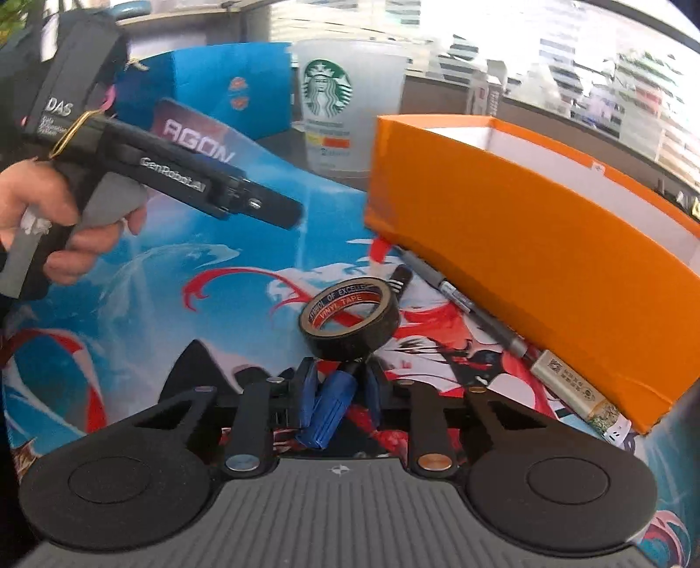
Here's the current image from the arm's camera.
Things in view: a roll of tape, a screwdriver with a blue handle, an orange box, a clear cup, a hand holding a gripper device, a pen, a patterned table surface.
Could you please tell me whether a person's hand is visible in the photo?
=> Yes, a person's hand is visible on the left side.
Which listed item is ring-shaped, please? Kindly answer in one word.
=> Tape
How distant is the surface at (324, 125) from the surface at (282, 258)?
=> It's about 19.9cm.
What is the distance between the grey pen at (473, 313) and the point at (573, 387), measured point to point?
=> approx 8.5cm
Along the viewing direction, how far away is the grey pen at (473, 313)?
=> 20.4cm.
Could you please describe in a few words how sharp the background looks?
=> Slightly soft and blurry
